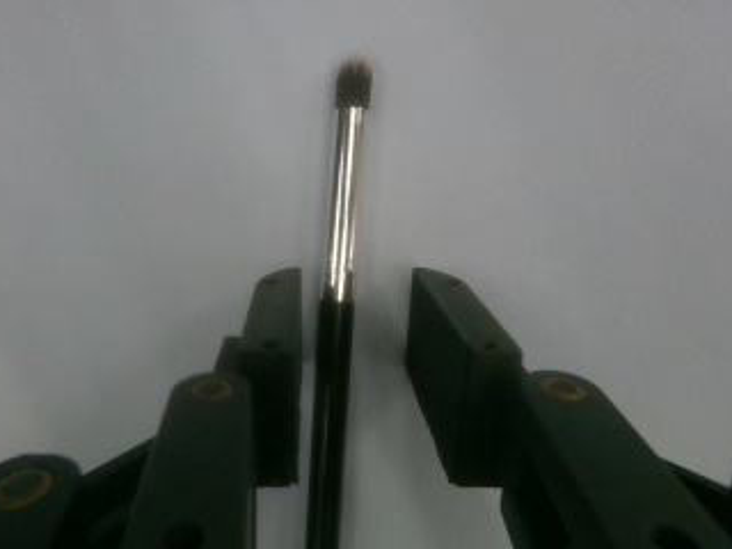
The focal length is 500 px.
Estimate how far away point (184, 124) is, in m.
0.108
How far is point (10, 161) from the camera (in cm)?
11.0
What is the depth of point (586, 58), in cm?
10.6
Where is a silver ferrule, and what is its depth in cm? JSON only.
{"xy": [339, 268], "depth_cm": 10.6}
